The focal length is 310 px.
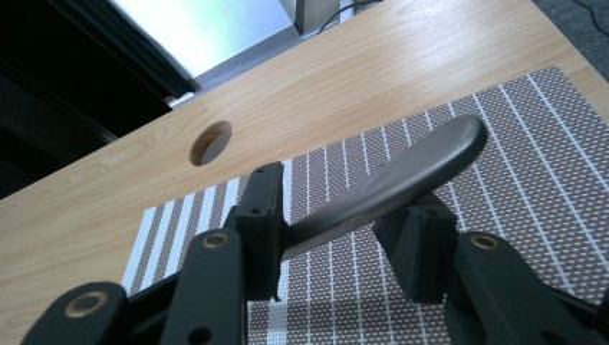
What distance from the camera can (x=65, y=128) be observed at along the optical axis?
4.493 ft

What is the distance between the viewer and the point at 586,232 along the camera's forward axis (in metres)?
0.11

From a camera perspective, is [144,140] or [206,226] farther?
[144,140]

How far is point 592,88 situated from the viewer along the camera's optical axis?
138mm

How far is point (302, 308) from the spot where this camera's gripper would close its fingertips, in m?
0.07

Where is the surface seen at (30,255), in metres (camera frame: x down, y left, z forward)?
(0.093, 0.307, 0.348)

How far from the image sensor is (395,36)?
226 millimetres

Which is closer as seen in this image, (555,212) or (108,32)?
(555,212)

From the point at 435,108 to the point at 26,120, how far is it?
1.64m

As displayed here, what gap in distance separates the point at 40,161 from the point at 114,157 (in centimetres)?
124.3

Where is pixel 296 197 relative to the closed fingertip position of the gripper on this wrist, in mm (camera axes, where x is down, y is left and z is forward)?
(9, 13, 79)

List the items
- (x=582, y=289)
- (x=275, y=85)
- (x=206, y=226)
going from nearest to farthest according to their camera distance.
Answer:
(x=582, y=289) → (x=206, y=226) → (x=275, y=85)

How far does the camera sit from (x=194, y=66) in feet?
6.01

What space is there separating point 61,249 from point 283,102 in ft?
0.91

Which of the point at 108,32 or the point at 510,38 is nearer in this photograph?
the point at 510,38

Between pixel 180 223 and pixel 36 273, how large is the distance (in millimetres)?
206

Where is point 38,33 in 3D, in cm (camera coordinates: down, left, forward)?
(-49.4, 95.0, 111.0)

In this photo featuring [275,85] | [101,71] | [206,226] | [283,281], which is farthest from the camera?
[101,71]

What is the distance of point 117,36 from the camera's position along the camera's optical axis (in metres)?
1.56

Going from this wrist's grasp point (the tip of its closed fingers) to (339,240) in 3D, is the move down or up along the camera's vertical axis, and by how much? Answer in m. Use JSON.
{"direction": "down", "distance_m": 0.029}

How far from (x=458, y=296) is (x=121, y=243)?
27.5cm

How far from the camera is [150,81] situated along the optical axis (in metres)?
1.71

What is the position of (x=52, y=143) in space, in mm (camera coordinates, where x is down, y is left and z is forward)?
(-124, 1080, 1330)

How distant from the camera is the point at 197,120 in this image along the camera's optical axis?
1.037 ft

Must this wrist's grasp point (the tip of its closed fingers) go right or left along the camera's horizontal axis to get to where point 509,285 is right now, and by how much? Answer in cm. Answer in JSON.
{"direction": "right", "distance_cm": 2.8}

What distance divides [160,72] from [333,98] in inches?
71.80

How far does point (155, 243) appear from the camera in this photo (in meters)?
0.24
